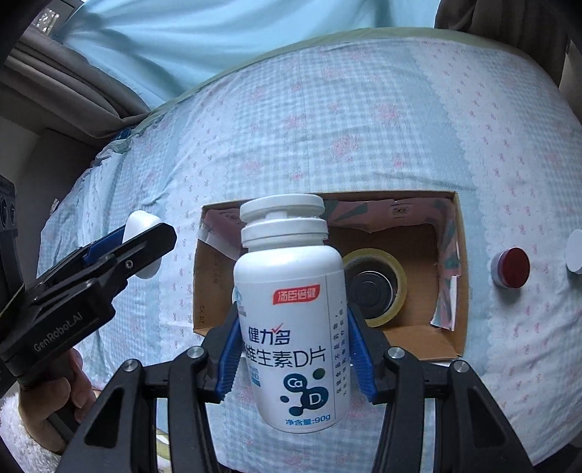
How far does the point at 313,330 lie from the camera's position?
7.5 centimetres

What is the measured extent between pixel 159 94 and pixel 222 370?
1.222m

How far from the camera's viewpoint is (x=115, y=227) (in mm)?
589

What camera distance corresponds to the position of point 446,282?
210 millimetres

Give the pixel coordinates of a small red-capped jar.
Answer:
(510, 267)

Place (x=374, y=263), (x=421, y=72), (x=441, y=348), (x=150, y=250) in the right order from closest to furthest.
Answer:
(x=150, y=250) < (x=441, y=348) < (x=374, y=263) < (x=421, y=72)

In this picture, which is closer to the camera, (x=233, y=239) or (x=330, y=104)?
(x=233, y=239)

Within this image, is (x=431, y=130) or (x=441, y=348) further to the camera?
(x=431, y=130)

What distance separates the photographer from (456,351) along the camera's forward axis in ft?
0.507

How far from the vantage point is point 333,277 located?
0.082 metres

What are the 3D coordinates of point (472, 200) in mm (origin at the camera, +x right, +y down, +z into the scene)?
(260, -57, 252)

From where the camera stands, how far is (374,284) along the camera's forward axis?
9.65 inches

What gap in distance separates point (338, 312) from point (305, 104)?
42.3 cm

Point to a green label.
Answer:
(580, 252)

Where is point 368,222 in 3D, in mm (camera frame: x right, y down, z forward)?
(95, -17, 269)

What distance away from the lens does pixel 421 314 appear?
0.248m

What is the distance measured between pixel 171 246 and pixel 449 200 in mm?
248

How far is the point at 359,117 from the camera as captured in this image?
34.5 cm

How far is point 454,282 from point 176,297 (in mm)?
456
